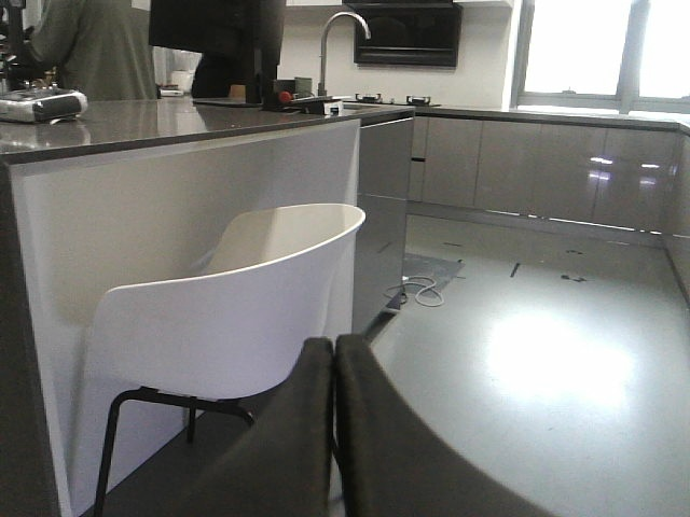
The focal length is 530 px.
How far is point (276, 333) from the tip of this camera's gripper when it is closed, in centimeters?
83.4

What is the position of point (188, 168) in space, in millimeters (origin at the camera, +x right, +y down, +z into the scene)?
(-353, -163, 1307)

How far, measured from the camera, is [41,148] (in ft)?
2.339

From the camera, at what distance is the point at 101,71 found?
219.2 centimetres

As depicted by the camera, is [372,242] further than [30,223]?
Yes

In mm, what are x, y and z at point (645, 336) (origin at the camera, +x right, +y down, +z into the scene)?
(1354, 440, 2335)

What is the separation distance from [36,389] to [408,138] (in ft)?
5.758

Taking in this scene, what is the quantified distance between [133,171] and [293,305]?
18.63 inches

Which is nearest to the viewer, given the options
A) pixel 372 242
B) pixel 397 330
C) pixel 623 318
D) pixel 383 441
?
pixel 383 441

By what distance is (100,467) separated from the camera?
1.074 m

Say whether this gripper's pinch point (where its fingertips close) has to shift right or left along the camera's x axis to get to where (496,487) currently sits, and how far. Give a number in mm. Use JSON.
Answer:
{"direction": "right", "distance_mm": 19}

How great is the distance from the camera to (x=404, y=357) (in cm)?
206.3

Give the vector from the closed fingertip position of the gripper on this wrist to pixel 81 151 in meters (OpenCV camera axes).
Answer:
(-0.348, -0.146, 0.624)

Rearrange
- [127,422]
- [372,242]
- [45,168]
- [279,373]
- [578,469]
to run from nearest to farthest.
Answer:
[45,168] → [279,373] → [127,422] → [578,469] → [372,242]

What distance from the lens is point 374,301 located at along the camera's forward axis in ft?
7.107

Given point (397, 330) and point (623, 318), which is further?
point (623, 318)

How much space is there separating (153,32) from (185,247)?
0.657 metres

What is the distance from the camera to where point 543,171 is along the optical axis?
12.829ft

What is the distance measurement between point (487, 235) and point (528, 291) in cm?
105.3

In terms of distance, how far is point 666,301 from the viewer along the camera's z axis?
2742 millimetres

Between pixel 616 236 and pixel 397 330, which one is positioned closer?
pixel 397 330

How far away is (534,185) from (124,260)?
345.0cm

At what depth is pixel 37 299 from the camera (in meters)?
0.729

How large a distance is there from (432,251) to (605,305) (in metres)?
1.053

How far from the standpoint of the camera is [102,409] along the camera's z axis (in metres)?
1.123

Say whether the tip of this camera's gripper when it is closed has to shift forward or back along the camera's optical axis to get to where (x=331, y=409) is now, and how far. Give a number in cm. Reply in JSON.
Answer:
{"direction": "back", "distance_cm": 2.8}

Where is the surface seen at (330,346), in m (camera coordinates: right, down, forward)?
(-0.001, 0.025, 0.122)
